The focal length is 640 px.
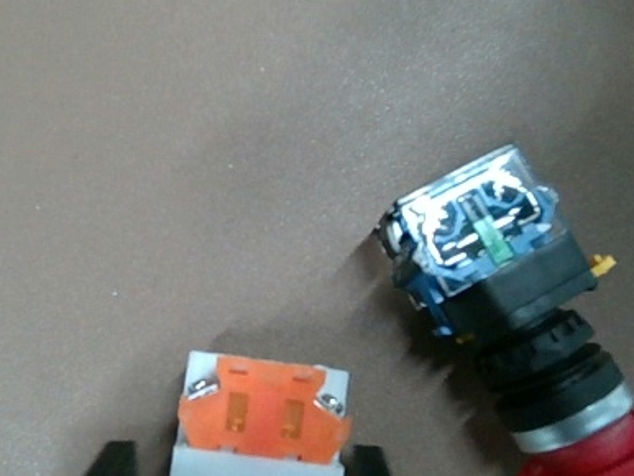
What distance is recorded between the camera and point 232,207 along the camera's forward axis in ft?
0.552

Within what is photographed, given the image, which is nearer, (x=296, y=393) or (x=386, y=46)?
(x=296, y=393)

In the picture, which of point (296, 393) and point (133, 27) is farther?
point (133, 27)

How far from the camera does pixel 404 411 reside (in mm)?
165

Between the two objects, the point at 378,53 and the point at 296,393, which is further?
the point at 378,53

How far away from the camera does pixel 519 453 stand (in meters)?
0.166

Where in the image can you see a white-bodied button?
(253, 460)

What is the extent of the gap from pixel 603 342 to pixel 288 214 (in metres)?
0.091

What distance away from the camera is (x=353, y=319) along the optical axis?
16.7cm

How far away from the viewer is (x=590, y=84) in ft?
0.608

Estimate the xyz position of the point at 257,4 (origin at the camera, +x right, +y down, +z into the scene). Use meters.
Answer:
(-0.017, -0.065, 0.178)

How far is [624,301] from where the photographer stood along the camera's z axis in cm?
17.6

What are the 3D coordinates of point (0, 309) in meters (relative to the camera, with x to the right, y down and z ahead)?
(-0.081, 0.018, 0.157)

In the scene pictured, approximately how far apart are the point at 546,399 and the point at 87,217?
0.120 metres

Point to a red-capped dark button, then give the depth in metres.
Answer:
(524,337), 0.145 metres

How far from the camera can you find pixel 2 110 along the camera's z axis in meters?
0.166

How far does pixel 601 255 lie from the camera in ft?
0.582

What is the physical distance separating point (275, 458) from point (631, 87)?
0.143m

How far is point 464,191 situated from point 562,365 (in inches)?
1.76
